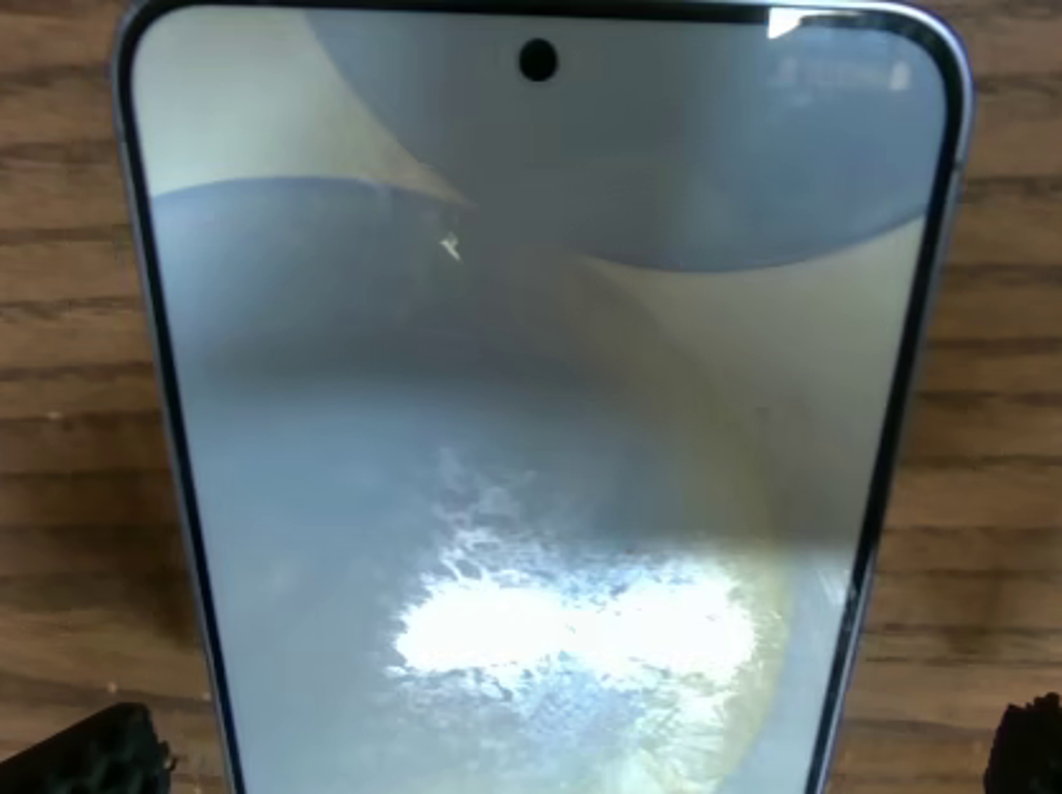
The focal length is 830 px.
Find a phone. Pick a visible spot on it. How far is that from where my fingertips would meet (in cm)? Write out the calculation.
Where the fingertips would meet: at (554, 752), depth ~ 9.5 cm
Phone: at (541, 230), depth ~ 7.7 cm
Ahead = object depth - fingertip depth = 7.7 - 9.5 = -1.8 cm
Right of the fingertips ~ -0.1 cm
Down from the fingertips ~ -5.5 cm
Distance = sqrt(ahead**2 + right**2 + down**2) = sqrt((-1.8)**2 + (-0.1)**2 + (-5.5)**2) = 5.8 cm
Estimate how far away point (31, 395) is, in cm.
9.3
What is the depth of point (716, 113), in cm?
7.2
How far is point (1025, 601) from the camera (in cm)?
10.3
